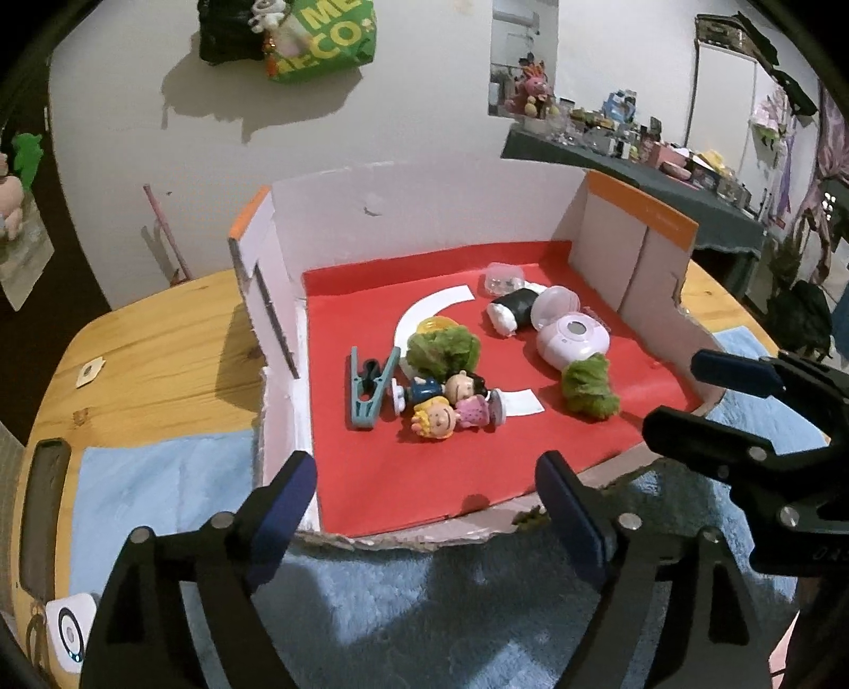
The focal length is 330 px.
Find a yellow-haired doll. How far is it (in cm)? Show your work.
Location: (434, 417)
Endpoints: (413, 413), (456, 420)
Span in pixels = sqrt((456 - 413)**2 + (420 - 413)**2) = 44 px
Real span ~ 2.2 cm
Distance from the camera = focal length * real span / span in pixels = 330 * 2.2 / 44 = 16.5 cm
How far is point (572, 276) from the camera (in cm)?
29.0
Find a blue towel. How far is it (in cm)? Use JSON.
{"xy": [499, 613], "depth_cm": 11.3}
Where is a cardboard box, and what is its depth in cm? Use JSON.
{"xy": [313, 240], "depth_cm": 22.7}
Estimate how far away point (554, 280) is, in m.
0.283
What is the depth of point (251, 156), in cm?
84.9
